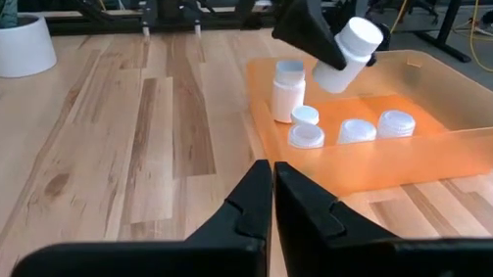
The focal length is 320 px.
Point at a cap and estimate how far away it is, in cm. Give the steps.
Pixel: (306, 135)
Opposite edges: (289, 136), (323, 136)
Span in pixels = 323 − 289 = 34 px
Real span ≈ 3.0 cm
Distance = focal length × real span ÷ span in pixels = 320 × 3.0 ÷ 34 = 28.2 cm
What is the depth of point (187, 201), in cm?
29.4
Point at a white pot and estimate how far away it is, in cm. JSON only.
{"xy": [17, 48], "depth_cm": 46.8}
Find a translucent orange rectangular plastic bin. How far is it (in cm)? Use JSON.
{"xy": [345, 167], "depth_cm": 27.9}
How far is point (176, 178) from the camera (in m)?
0.318
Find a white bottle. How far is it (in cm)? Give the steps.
Pixel: (359, 38)
Opposite edges: (324, 88), (370, 22)
Span in pixels = √((370 − 324)² + (88 − 22)²) = 80 px
Real span ≈ 7.4 cm
Distance = focal length × real span ÷ span in pixels = 320 × 7.4 ÷ 80 = 29.6 cm
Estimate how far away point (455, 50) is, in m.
2.967
